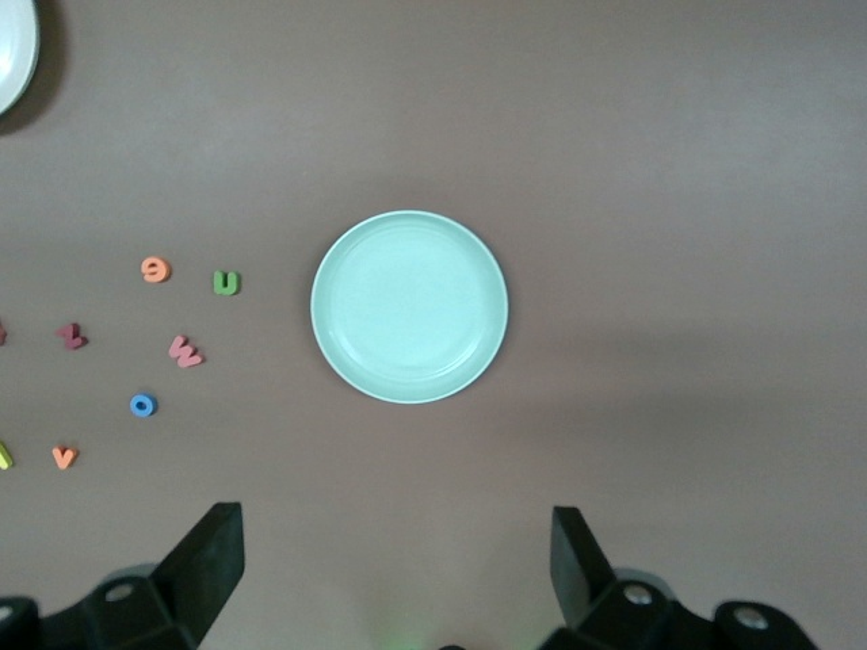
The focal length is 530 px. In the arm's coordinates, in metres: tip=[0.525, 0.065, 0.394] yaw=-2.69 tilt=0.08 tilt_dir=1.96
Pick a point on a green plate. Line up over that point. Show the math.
Green plate: pixel (408, 306)
Spot straight below the gripper: (424, 311)
Gap right in the picture ≈ -0.017 m
Gap up in the picture ≈ 0.005 m
Picture right, in the arm's axes = (cos(yaw), sin(yaw)) = (cos(-2.69), sin(-2.69)) = (-0.900, -0.436)
Picture up, in the arm's axes = (-sin(yaw), cos(yaw)) = (0.436, -0.900)
Move = gap right · picture right + gap up · picture up = -0.017 · (-0.900, -0.436) + 0.005 · (0.436, -0.900) = (0.017, 0.003) m
Goal = tip + move = (0.525, 0.065) + (0.017, 0.003) = (0.542, 0.068) m
Distance to move = √(0.017² + 0.003²) = 0.017 m
Lined up already (within 0.02 m)? 0.017 < 0.02, so yes
